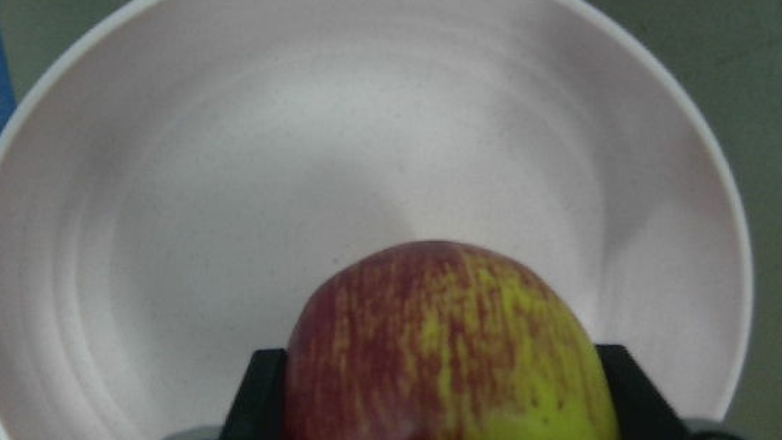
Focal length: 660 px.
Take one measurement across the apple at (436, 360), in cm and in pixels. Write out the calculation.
Actual size ≈ 6.0 cm
Edge pixels: (288, 360), (598, 360)
Apparent size = 598 - 288 = 310 px
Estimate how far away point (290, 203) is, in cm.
15.9
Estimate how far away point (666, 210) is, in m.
0.155
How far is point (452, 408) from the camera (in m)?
0.106
